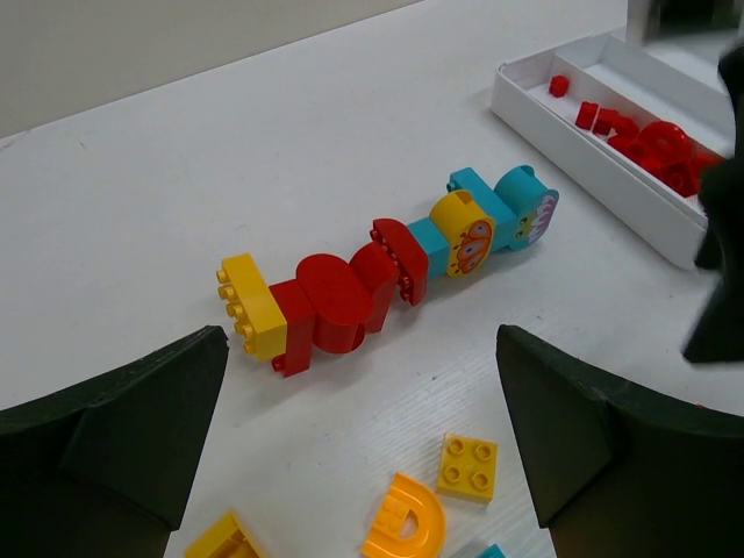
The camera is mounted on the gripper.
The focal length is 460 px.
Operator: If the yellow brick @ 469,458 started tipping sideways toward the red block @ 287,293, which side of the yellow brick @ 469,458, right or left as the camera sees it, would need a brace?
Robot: left
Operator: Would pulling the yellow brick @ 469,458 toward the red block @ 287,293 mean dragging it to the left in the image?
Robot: yes
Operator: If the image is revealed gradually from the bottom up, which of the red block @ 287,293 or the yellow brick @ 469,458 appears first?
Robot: the yellow brick
